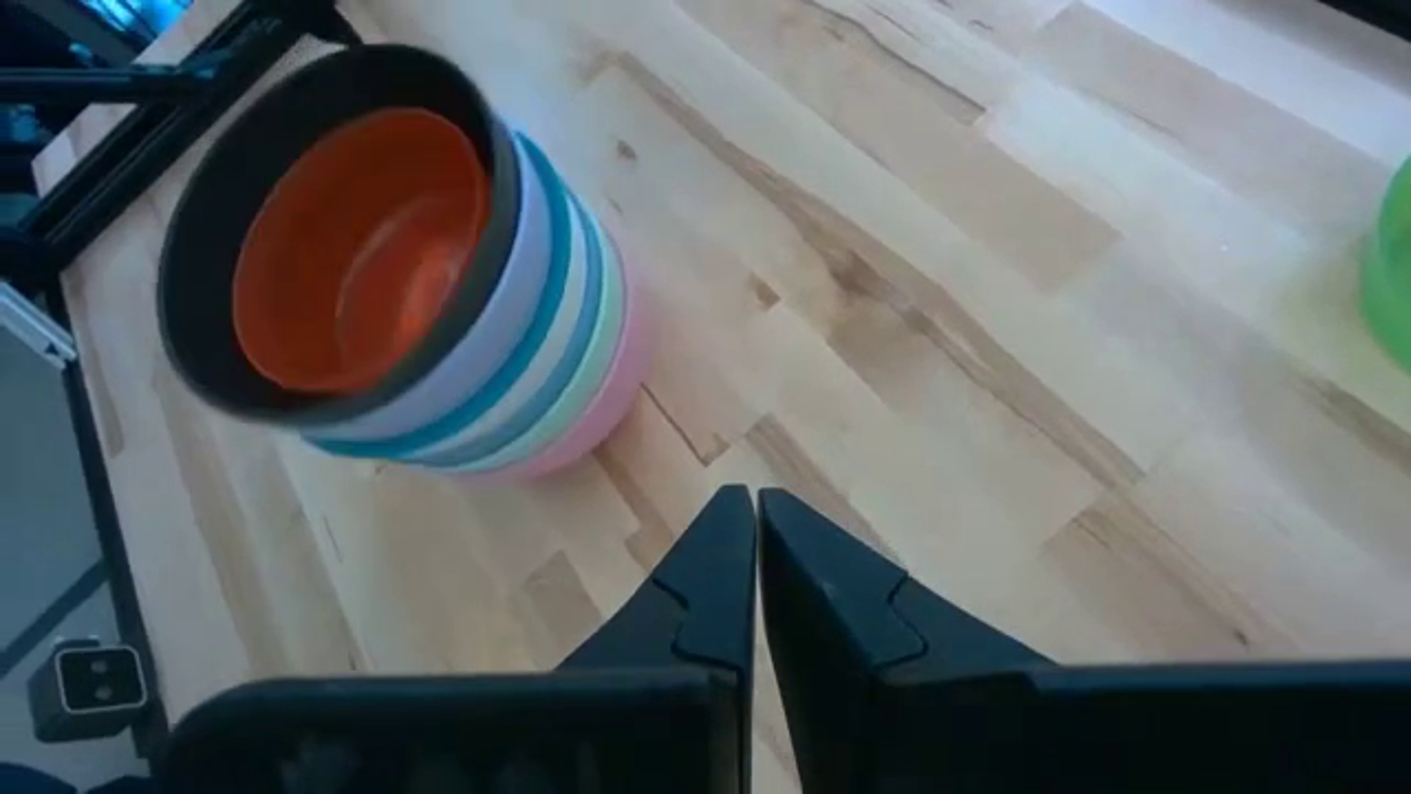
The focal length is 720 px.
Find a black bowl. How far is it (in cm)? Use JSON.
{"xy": [369, 78], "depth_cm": 28.5}
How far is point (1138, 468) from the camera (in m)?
0.297
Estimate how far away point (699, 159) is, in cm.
42.8
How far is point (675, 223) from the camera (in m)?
0.420
